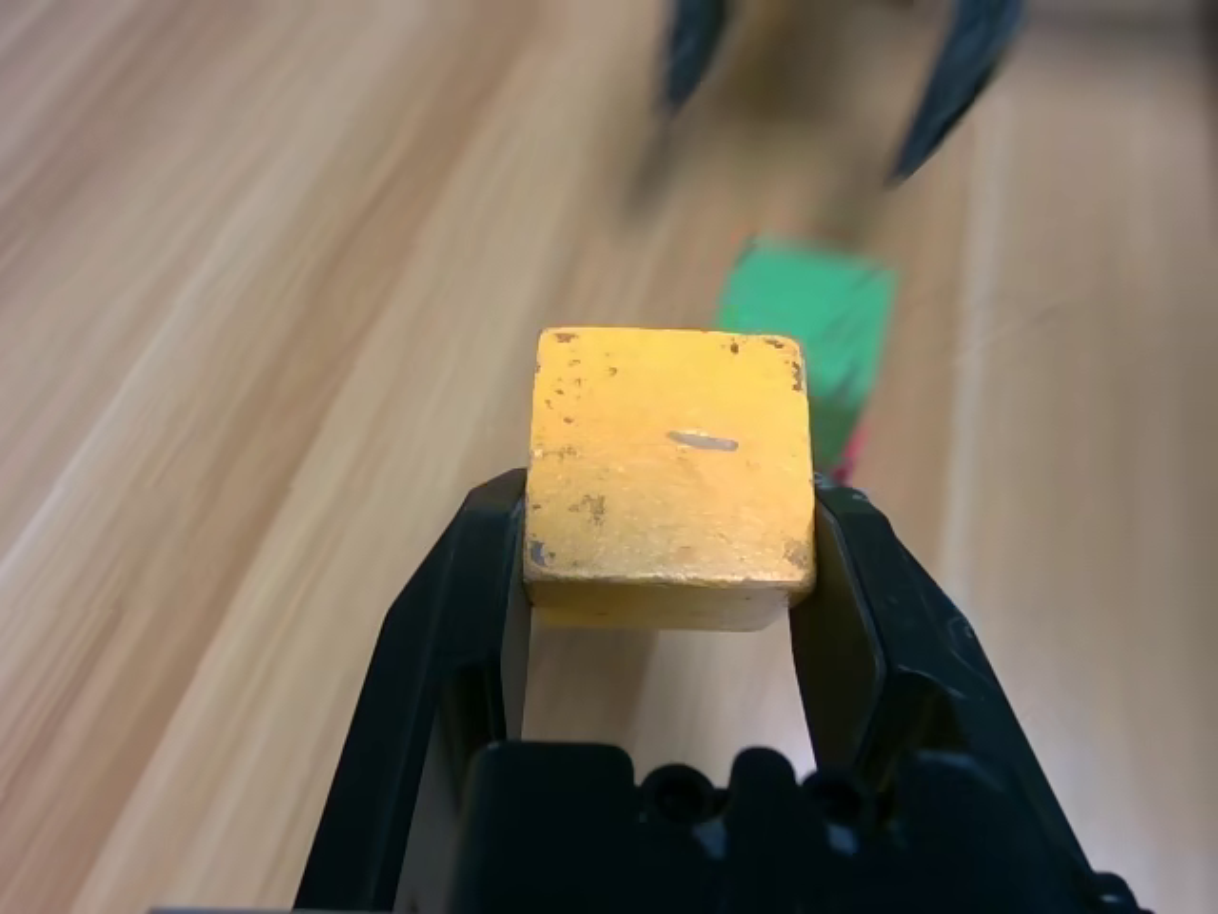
width of the yellow block at pixel x=670, y=496 more than 0.03 metres?
Yes.

In the displayed image, does the yellow block at pixel x=670, y=496 lie down or up relative to the green block at pixel x=826, y=299?
Down.

Answer farther or closer: relative to the camera, which way must the yellow block at pixel x=670, y=496 move to reach the green block at pixel x=826, y=299?
Farther.

which way would the green block at pixel x=826, y=299 have to go, left or right, to be in the middle of the frame horizontally?
Left.

